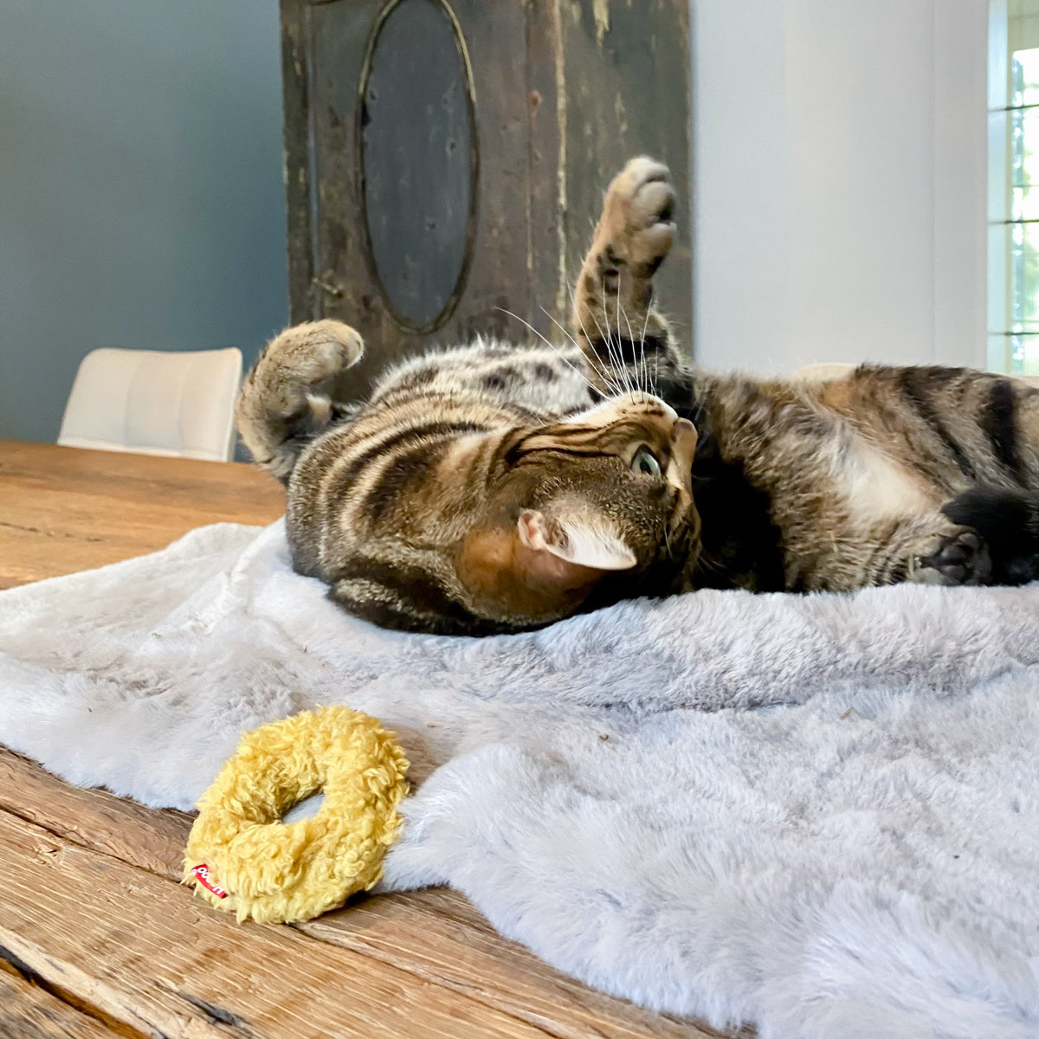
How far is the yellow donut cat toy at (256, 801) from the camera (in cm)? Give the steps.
Edge pixels: (193, 824), (401, 822)
Real size ≈ 10.8 cm
Size in pixels = √((401 − 193)² + (824 − 822)²) = 208 px
Focal length ≈ 1000 px
Depth = focal length × real size / size in pixels = 1000 × 10.8 / 208 = 51.9 cm
